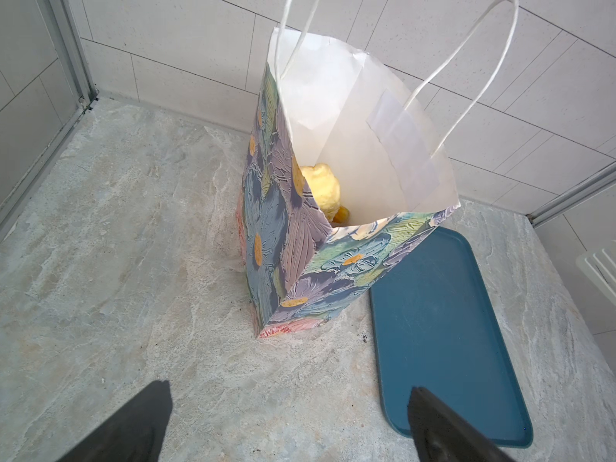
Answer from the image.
Less than 20 centimetres from the camera: is that where the flat teal tray at (446, 340) is? Write 1 for yes and 0 for no. 0
depth check: point (510, 352) beyond point (383, 154)? Write 1 for yes and 0 for no. 1
Tell me how far into the scene point (466, 24) sits, measured from the camera. Use a full sentence. The camera is separated from point (466, 24) by 47.0 centimetres.
Say the depth of point (204, 386). Use a full sentence. Measured from the camera, point (204, 386) is 30.3 centimetres away.
From the camera, how far is point (40, 30)? Use a full sentence. Relative to the camera, point (40, 30) sits at a depth of 39.7 centimetres.
What distance separates point (466, 24) from the flat teal tray at (446, 340)? Use a full sentence. The direct distance between point (466, 24) and the flat teal tray at (446, 340) works out to 50.4 centimetres.
At what distance from the camera does point (90, 343) appear? Use a full sentence. From the lens, point (90, 343) is about 28.5 centimetres away.
